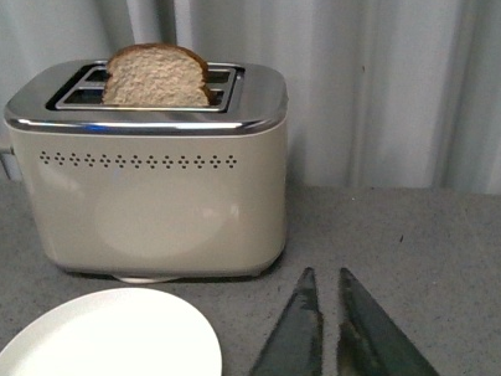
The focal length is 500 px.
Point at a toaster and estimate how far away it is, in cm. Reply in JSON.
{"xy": [144, 194], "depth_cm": 44.0}
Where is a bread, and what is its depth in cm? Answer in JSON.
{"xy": [150, 76], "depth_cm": 44.9}
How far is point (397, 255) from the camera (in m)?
0.544
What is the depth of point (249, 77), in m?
0.496
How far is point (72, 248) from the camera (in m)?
0.482
